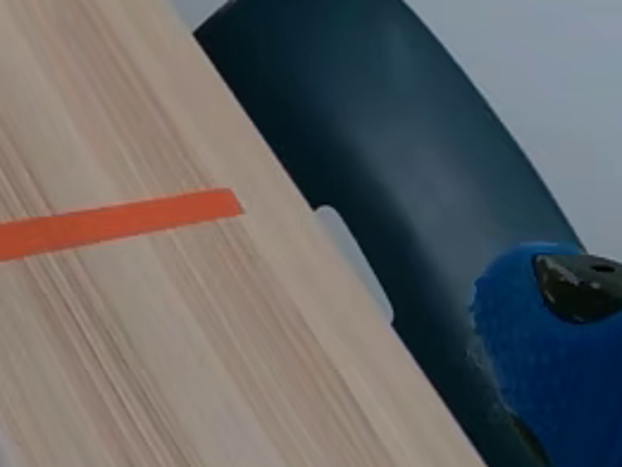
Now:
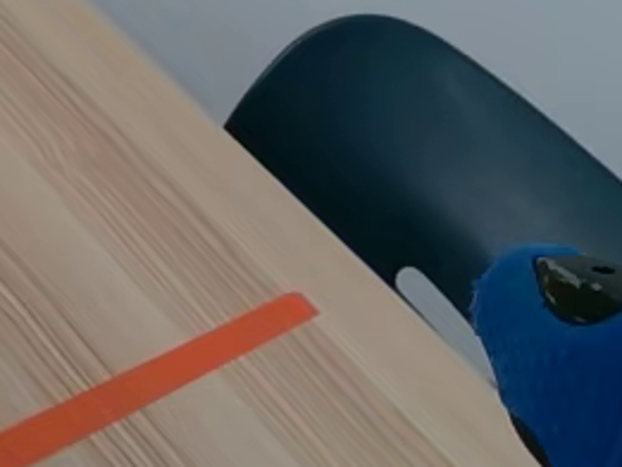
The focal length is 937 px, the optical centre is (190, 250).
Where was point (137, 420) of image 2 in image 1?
[68, 256]
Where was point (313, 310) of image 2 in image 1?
[239, 209]
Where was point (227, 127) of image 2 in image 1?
[196, 35]
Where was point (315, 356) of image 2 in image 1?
[234, 247]
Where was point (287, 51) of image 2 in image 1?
out of view
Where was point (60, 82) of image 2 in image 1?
out of view
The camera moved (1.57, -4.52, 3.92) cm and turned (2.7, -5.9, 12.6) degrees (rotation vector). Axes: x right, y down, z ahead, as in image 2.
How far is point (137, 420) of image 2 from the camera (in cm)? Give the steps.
Same point in image 1: (68, 256)
Lens distortion: small
Without the rotation = (68, 256) rotated by (-2.7, 5.9, -12.6) degrees = (173, 315)
Parallax in y = 315 - 420 = -105 px
Pixels from centre = 315 - 250 = 65 px
Depth = (focal length * move down - pixels from centre * move ahead) / parallax = (937 * (-4.52) - 65 * 3.92) / (-105) = (-4235.24 - 254.8) / (-105) = -4490.04 / (-105) = 42.8 cm
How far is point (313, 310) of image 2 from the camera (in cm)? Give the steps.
Same point in image 1: (239, 209)
Lens distortion: small
Without the rotation = (239, 209) rotated by (-2.7, 5.9, -12.6) degrees = (330, 232)
Parallax in y = 232 - 310 = -78 px
Pixels from centre = 232 - 250 = -18 px
Depth = (focal length * move down - pixels from centre * move ahead) / parallax = (937 * (-4.52) - (-18) * 3.92) / (-78) = (-4235.24 - (-70.56)) / (-78) = -4164.68 / (-78) = 53.4 cm
